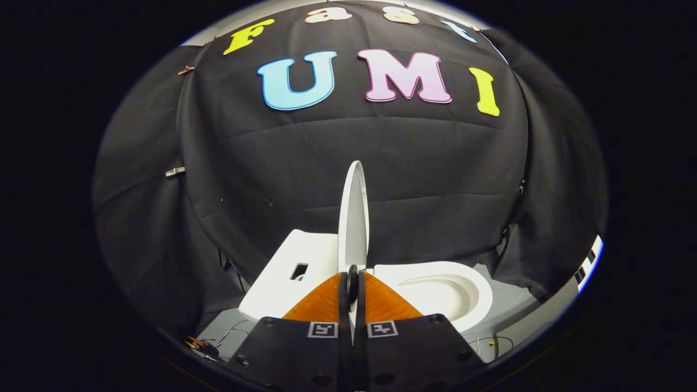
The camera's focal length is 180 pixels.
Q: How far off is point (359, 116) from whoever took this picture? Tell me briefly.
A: It's roughly 23.5 in from the lens.
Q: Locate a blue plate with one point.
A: I can't tell, because I don't see any blue plate.
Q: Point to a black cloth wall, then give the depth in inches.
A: (354, 152), 25.7 in
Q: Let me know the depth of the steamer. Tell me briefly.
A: I don't see any steamer in this image.
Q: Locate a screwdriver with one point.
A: I can't see the screwdriver here.
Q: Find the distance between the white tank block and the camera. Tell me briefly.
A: Maybe 14.9 in.
